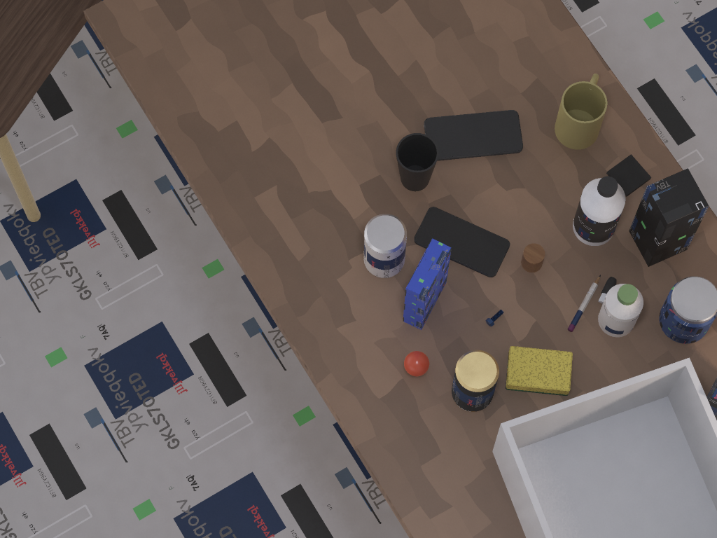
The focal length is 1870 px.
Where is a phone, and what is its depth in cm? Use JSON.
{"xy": [463, 241], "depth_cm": 300.7}
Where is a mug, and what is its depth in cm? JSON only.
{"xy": [580, 114], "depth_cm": 308.7}
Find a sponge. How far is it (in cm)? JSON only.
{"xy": [539, 370], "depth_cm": 291.2}
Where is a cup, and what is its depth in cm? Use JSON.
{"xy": [416, 160], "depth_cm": 304.1}
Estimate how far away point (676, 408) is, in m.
2.901
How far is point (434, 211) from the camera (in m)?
3.024
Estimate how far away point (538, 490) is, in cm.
287.8
